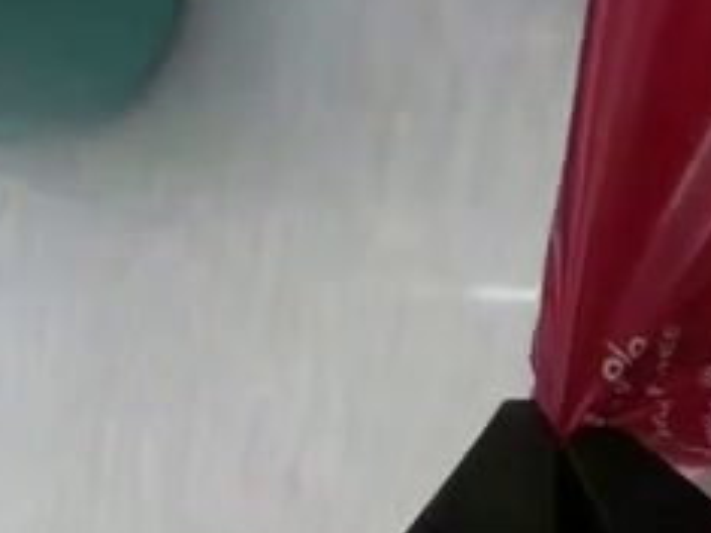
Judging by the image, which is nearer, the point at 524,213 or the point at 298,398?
the point at 524,213

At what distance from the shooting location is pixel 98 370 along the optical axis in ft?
1.088

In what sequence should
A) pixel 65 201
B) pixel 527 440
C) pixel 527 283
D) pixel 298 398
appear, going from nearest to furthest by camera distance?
1. pixel 527 440
2. pixel 527 283
3. pixel 298 398
4. pixel 65 201

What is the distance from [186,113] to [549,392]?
24.3cm

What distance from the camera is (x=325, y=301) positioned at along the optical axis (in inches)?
11.61

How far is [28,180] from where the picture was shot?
350mm

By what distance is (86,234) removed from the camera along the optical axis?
1.106 ft

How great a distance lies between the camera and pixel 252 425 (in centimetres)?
30.3

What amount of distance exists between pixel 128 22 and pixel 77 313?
0.330 ft

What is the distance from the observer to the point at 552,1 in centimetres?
26.8

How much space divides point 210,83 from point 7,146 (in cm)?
8.4

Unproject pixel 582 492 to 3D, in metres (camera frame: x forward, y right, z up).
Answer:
(0.081, 0.019, -0.019)

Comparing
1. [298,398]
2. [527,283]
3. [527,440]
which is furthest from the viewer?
[298,398]

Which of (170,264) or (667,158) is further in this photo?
(170,264)

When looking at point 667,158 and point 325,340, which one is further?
point 325,340

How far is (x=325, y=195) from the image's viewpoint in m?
0.297

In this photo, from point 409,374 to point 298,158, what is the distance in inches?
2.93

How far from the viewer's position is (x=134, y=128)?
1.083 feet

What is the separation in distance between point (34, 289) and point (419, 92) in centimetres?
15.2

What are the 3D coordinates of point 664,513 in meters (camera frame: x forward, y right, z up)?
(0.073, 0.024, -0.019)

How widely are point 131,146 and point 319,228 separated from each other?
0.247 feet

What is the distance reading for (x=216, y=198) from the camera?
0.315 meters

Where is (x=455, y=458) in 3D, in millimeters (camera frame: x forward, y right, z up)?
(273, 28, -54)
